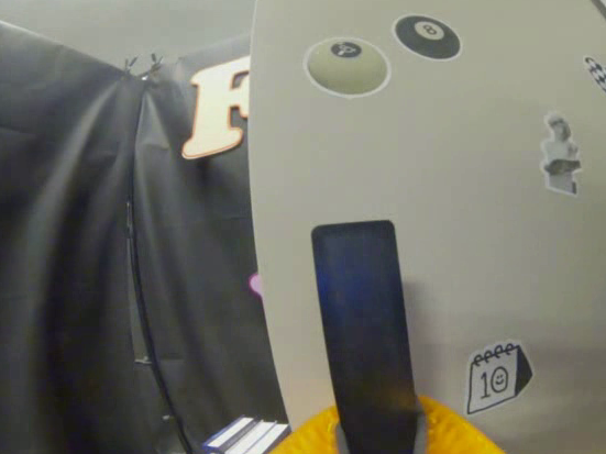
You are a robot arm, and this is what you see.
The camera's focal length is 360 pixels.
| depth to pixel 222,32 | 42.0 in |
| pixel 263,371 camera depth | 30.2 in |
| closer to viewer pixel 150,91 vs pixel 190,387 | pixel 190,387 |
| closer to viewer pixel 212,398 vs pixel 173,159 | pixel 212,398 |
